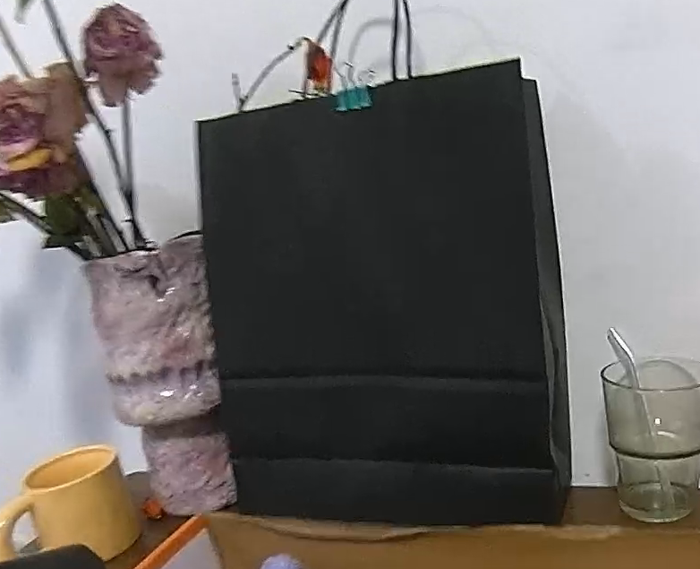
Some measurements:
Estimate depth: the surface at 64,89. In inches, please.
~17.3 in.
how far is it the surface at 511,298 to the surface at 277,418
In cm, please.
~19.8 cm.
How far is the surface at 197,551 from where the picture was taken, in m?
~0.382 m.
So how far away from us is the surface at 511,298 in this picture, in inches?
~15.7 in.
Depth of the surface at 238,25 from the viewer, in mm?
~581 mm.
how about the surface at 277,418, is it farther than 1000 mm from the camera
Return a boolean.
False
